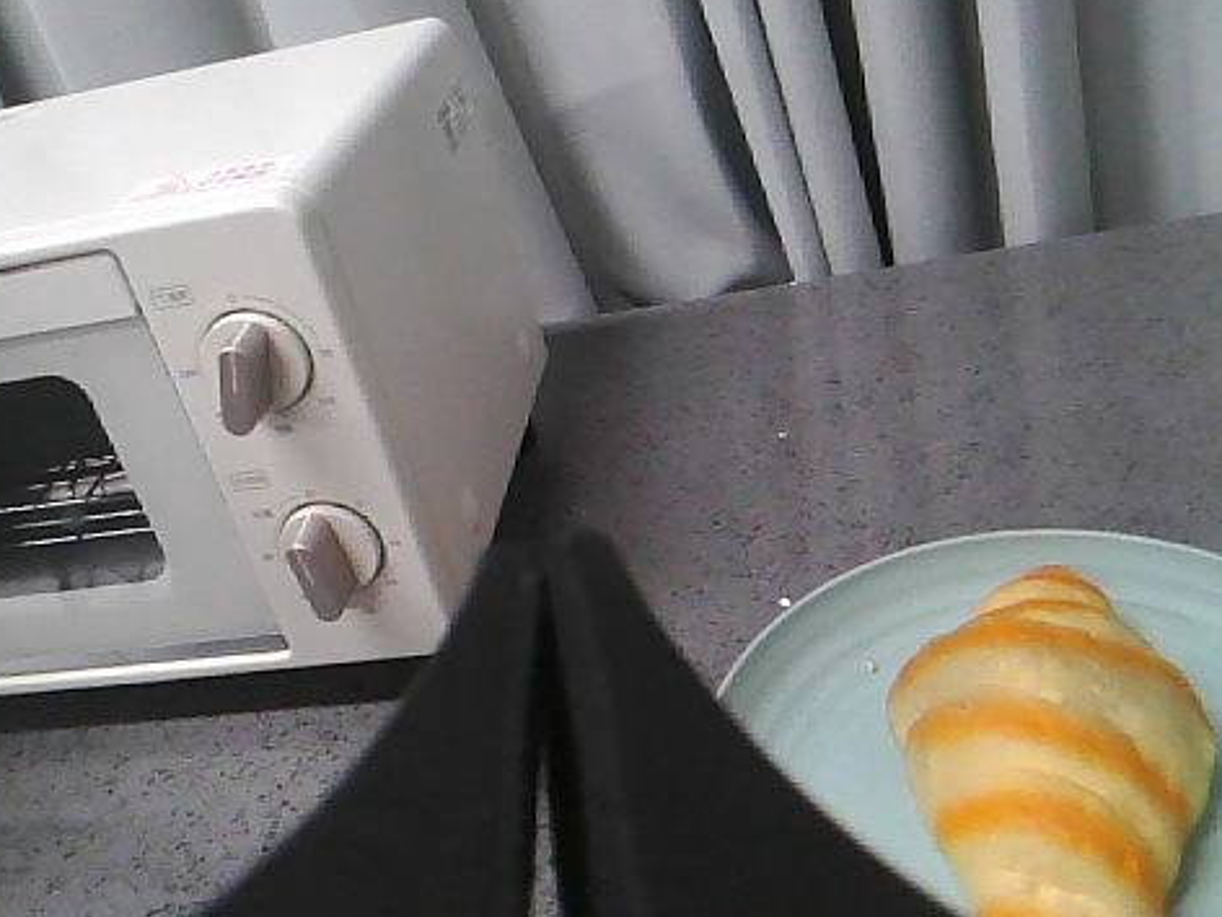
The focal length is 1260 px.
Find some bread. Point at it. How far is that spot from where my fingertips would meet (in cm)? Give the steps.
Where the fingertips would meet: pixel (561, 633), depth ≈ 11.7 cm
Bread: pixel (1057, 744), depth ≈ 32.9 cm
Forward = object depth - fingertip depth = 32.9 - 11.7 = 21.2 cm
Right of the fingertips ≈ 12.9 cm
Down from the fingertips ≈ 8.5 cm
Total distance = √(forward² + right² + down²) = √(21.2² + 12.9² + 8.5²) = 26.2 cm
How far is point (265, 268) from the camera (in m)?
0.388
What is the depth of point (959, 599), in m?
0.431
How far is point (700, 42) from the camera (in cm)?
67.9
